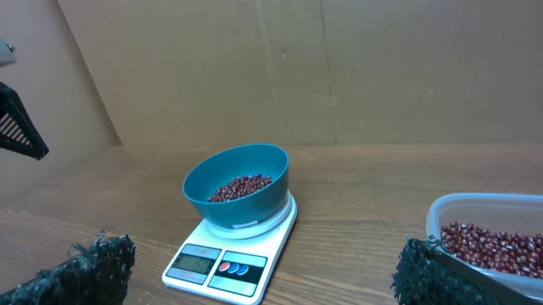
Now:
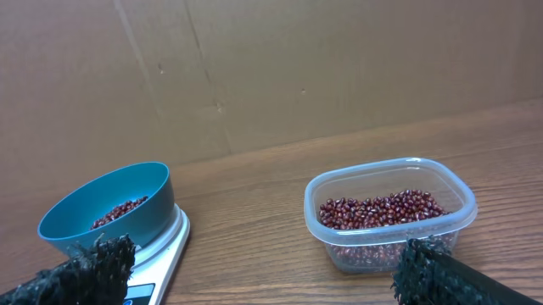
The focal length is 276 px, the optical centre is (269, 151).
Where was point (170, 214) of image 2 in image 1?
[283, 198]
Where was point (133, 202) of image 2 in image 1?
[250, 178]
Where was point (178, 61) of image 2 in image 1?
[302, 47]
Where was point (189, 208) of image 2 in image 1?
[296, 192]
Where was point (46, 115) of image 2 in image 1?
[181, 85]
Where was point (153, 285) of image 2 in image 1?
[265, 258]
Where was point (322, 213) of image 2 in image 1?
[444, 235]
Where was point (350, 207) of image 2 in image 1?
[479, 237]
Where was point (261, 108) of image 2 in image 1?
[379, 102]
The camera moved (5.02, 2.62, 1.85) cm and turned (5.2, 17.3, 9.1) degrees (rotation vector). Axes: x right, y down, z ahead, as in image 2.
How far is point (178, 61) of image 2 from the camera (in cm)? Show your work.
In image 1: (302, 47)
Lens distortion: small
Without the rotation = (302, 47) rotated by (-5.2, -17.3, -9.1) degrees = (204, 76)
Shift in x = 204 - 178 = 26 px
Pixels from centre = 204 - 269 = -65 px
Depth = (focal length * move right - pixels from centre * move ahead) / shift = (276 * 5.02 - (-65) * 1.85) / 26 = (1385.52 - (-120.25)) / 26 = 1505.77 / 26 = 57.9 cm
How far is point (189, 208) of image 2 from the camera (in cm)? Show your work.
In image 1: (296, 192)
Lens distortion: small
Without the rotation = (296, 192) rotated by (-5.2, -17.3, -9.1) degrees = (220, 221)
Shift in x = 220 - 189 = 31 px
Pixels from centre = 220 - 269 = -49 px
Depth = (focal length * move right - pixels from centre * move ahead) / shift = (276 * 5.02 - (-49) * 1.85) / 31 = (1385.52 - (-90.65)) / 31 = 1476.17 / 31 = 47.6 cm
